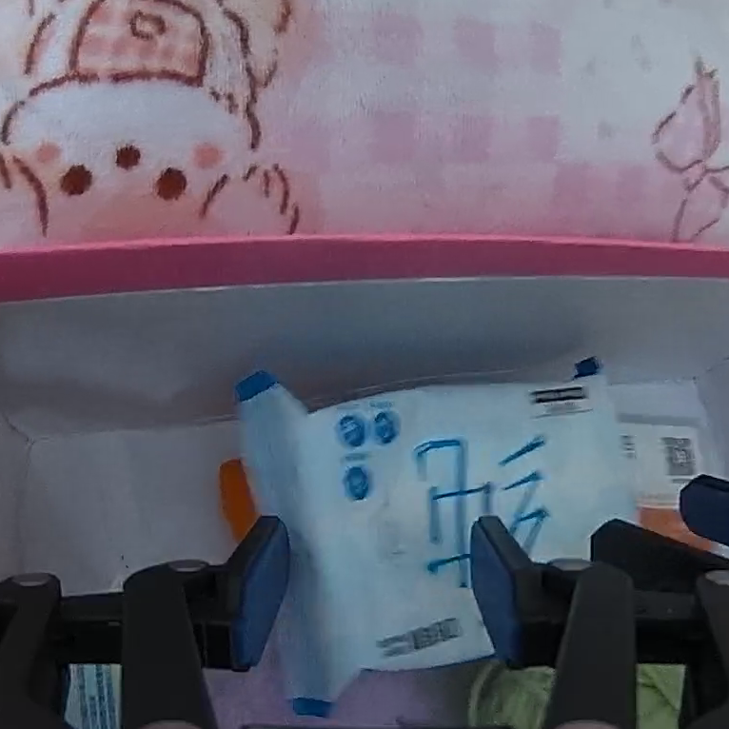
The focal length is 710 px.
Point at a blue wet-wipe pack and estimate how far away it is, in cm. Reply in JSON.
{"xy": [381, 483], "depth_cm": 15.4}
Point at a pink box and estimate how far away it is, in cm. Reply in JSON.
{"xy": [69, 393], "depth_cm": 17.4}
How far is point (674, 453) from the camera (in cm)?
23.6
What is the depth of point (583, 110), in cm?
21.6
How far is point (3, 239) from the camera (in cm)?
15.6
